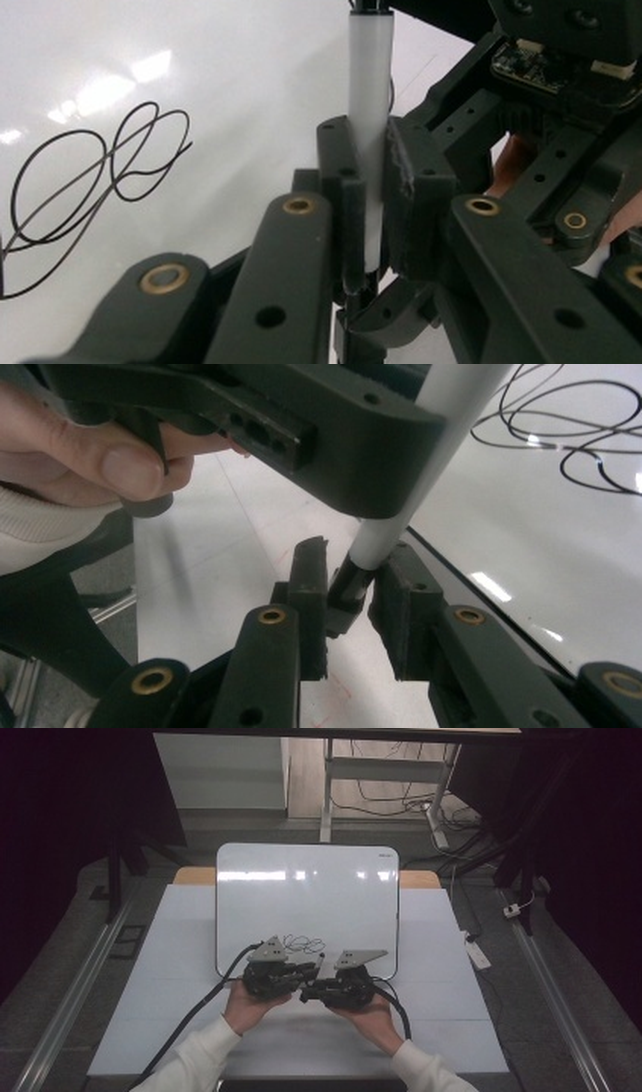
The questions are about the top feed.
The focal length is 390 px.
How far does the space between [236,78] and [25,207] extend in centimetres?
10.7

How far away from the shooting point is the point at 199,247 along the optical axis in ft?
0.571

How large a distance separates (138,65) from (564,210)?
0.173m

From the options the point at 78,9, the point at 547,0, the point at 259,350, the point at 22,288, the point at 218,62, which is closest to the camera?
the point at 259,350

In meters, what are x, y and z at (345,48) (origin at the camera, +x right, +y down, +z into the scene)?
(0.017, -0.092, 0.265)

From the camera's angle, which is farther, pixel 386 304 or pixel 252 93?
pixel 252 93

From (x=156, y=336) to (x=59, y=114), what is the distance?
0.130m

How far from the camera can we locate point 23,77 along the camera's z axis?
144mm

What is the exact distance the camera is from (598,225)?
0.099 metres

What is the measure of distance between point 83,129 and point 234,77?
7.6 cm

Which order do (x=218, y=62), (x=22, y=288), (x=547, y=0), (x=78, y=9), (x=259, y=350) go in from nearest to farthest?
1. (x=259, y=350)
2. (x=547, y=0)
3. (x=22, y=288)
4. (x=78, y=9)
5. (x=218, y=62)

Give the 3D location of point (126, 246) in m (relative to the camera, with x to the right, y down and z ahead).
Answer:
(-0.076, 0.026, 0.155)

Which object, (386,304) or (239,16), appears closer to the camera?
(386,304)

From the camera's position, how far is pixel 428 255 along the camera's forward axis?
8.8cm

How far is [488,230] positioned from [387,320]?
6.7 centimetres

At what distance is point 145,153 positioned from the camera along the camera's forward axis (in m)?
0.166

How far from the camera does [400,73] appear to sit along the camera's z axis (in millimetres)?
379

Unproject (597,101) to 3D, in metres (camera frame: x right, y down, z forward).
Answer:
(0.085, -0.025, 0.113)

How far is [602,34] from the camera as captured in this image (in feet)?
0.335

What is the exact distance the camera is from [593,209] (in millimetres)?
102

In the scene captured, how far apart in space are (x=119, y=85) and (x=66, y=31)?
0.026 meters

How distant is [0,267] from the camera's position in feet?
0.430

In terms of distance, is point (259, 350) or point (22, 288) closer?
point (259, 350)
